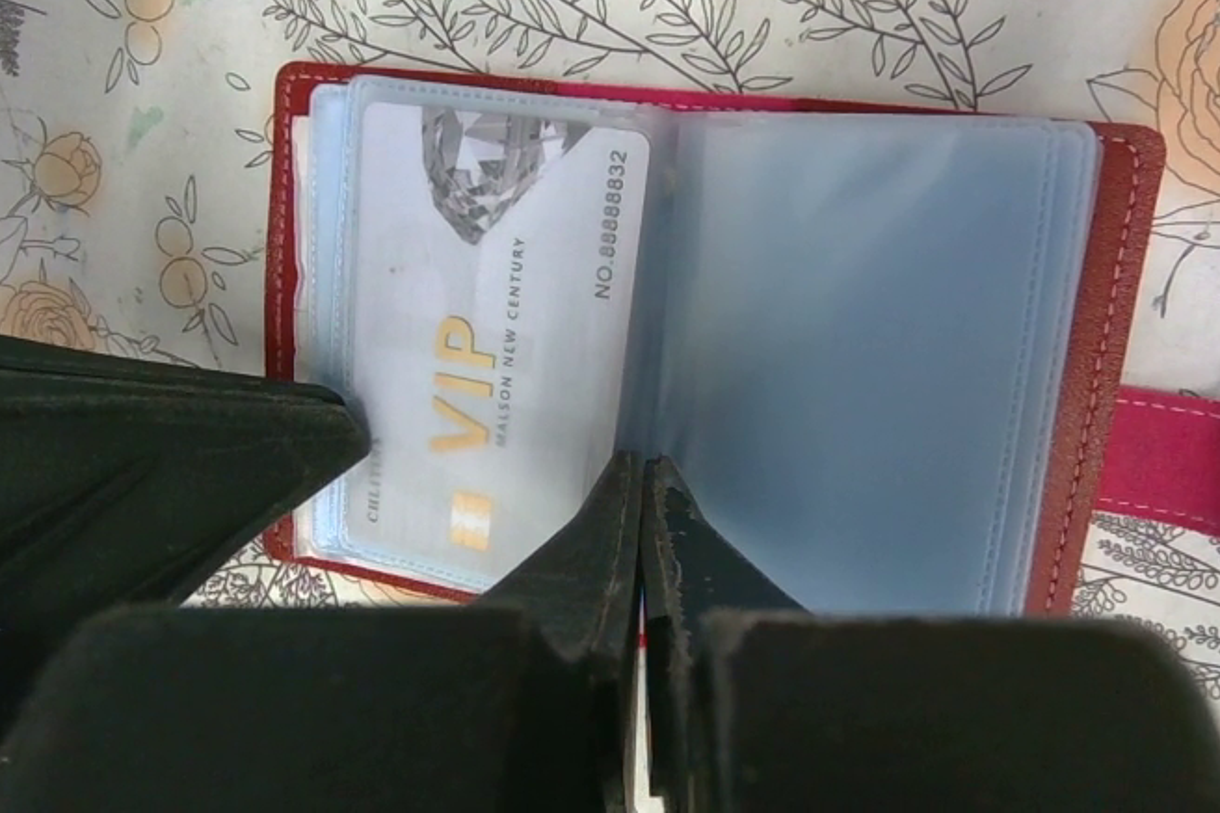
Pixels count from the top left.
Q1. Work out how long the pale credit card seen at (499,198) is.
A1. 8.9 centimeters

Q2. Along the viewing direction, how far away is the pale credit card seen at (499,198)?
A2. 13.8 centimeters

